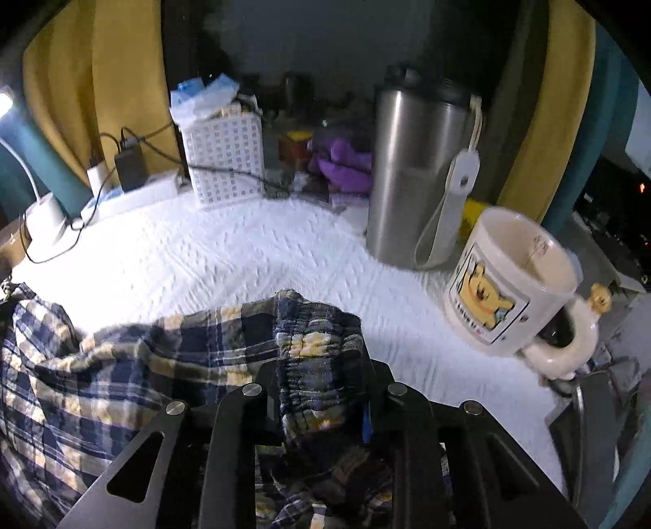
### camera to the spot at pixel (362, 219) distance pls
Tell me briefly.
It's 265 millimetres away.

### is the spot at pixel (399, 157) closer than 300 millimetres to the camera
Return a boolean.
true

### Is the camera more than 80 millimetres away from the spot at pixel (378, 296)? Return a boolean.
true

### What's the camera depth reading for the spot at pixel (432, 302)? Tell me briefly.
Depth: 198 millimetres.

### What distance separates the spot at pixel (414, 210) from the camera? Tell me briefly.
Looks like 176 millimetres.

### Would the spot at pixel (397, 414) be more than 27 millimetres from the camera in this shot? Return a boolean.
true

